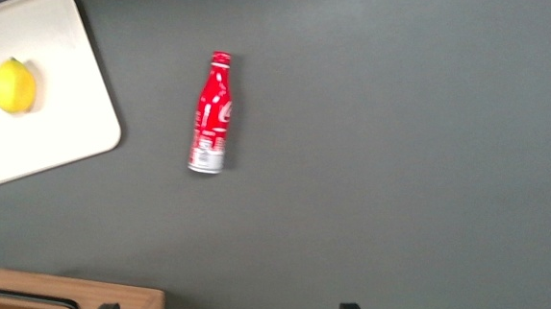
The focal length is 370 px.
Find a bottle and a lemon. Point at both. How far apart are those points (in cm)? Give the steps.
Bottle: pixel (212, 120), depth ≈ 56.5 cm
Lemon: pixel (12, 80), depth ≈ 55.3 cm
Offset in the image plane ≈ 30.5 cm
Depth offset = 56.5 − 55.3 = 1.2 cm
Distance = √(offset in the image plane² + depth offset²) = √(30.5² + 1.2²) = 30.5 cm
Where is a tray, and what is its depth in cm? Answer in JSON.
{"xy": [70, 125], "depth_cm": 61.6}
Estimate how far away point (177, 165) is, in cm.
62.7
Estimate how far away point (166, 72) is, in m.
0.597
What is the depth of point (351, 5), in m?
0.561
